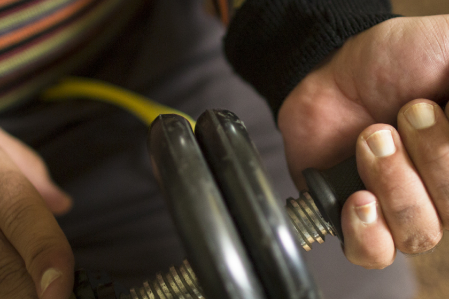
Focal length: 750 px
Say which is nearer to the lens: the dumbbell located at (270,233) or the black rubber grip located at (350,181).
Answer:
the dumbbell
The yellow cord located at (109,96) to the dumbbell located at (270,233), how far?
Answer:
around 208 mm
